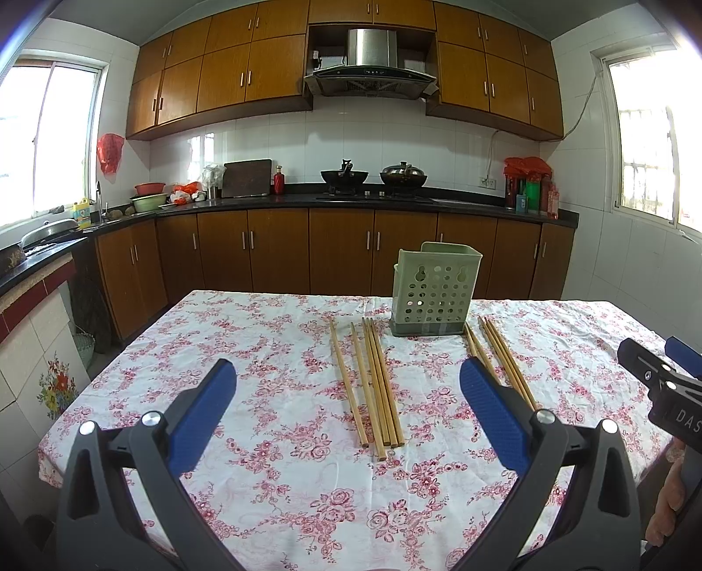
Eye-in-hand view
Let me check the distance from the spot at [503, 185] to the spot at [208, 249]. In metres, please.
around 2.27 meters
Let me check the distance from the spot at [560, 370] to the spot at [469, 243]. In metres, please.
around 1.32 meters
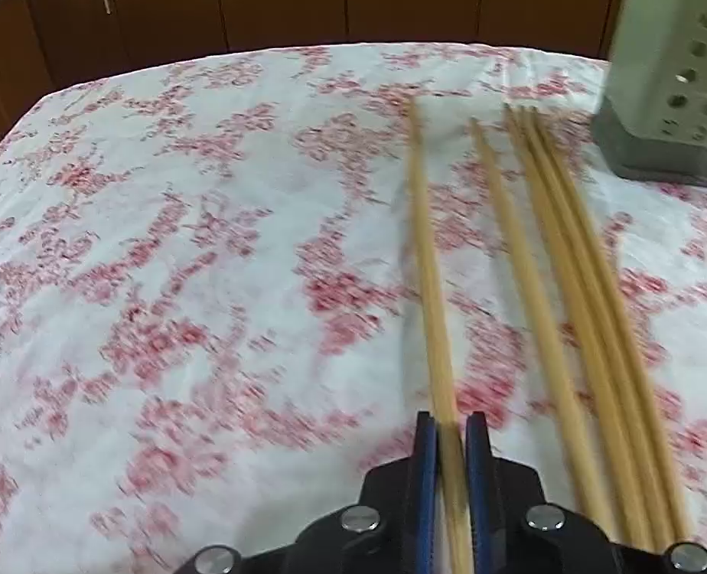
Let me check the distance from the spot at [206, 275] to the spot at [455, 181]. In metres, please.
around 0.11 meters
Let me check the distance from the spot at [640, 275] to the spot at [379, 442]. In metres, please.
around 0.11 meters
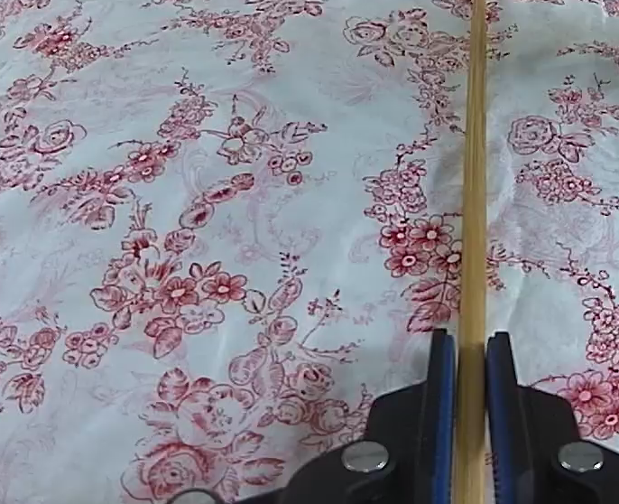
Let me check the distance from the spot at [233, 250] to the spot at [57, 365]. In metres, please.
around 0.06 meters
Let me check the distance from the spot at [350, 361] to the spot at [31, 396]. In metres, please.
around 0.08 meters
